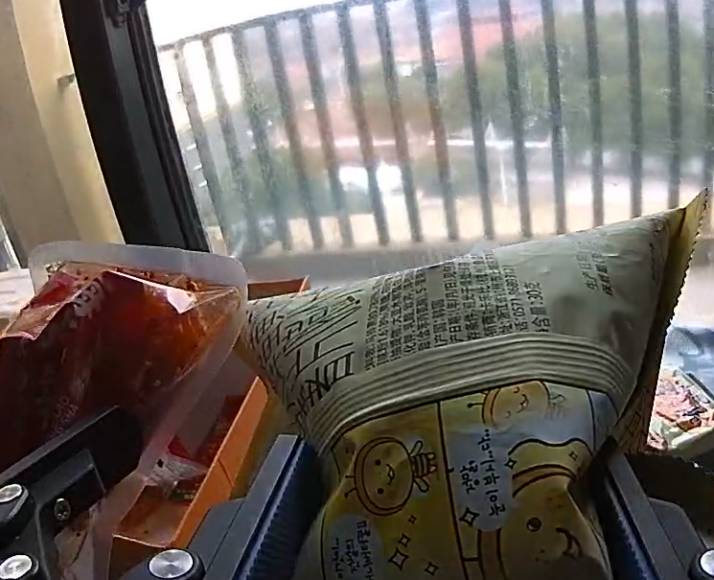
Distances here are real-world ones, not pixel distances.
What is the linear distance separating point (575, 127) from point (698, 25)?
180mm

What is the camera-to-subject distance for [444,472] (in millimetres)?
88

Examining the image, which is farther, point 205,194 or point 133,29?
point 205,194

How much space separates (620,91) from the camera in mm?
559

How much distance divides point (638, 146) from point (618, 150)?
23mm

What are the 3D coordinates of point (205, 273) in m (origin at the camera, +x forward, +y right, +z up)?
(0.169, -0.044, 0.005)

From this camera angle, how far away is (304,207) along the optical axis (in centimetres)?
74.6

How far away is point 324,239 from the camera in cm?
76.3

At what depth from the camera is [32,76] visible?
82.33 inches

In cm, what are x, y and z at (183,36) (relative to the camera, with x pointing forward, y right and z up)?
(66.3, -22.3, 30.9)

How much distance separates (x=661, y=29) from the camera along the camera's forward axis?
509mm

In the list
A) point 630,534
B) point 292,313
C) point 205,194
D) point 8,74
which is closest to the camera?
point 630,534

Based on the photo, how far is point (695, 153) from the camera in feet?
1.848

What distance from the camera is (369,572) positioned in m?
0.086

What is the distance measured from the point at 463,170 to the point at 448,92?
0.093m

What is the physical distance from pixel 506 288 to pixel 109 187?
712 mm

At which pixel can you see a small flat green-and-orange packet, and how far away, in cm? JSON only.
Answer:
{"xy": [694, 417], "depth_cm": 33.5}

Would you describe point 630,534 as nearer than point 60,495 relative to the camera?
Yes
